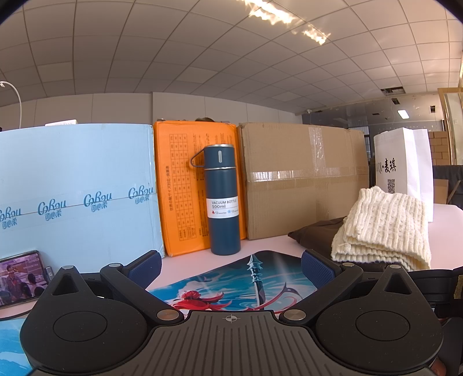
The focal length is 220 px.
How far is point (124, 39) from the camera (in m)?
1.81
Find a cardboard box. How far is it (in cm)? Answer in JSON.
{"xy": [306, 174], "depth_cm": 52.0}
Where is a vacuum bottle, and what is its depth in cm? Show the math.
Location: (219, 166)
Edge pixels: (211, 145), (221, 255)
Apparent size = √((221 - 211)² + (255 - 145)²) = 110 px
Real size ≈ 22.0 cm
Distance from the camera = focal length · real size / apparent size = 220 · 22.0 / 110 = 44.0 cm
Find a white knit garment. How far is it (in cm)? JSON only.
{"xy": [385, 226], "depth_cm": 29.0}
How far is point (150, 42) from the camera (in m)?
2.02
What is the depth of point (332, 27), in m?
1.80
